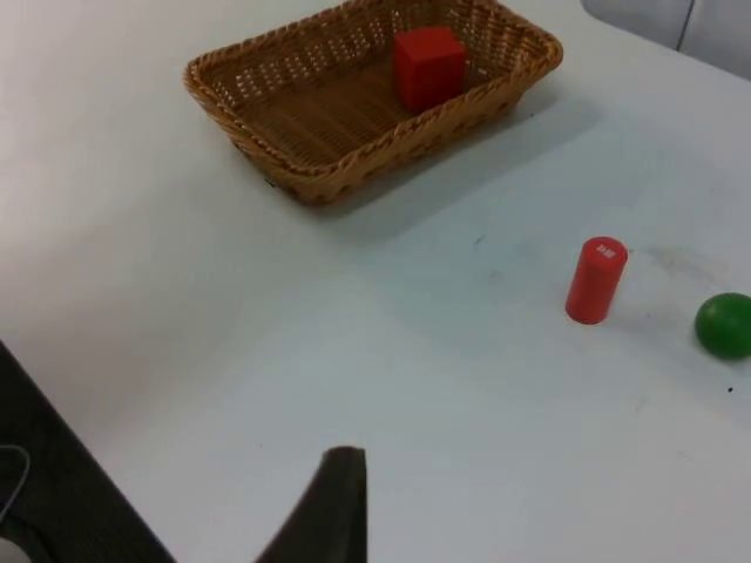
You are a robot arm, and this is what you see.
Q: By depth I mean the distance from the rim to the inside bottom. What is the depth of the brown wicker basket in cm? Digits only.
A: 5.3
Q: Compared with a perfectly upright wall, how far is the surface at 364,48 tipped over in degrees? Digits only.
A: 15
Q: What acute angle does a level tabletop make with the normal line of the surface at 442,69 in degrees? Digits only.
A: 2
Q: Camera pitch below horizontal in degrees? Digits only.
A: 47
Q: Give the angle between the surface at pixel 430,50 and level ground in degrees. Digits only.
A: 3
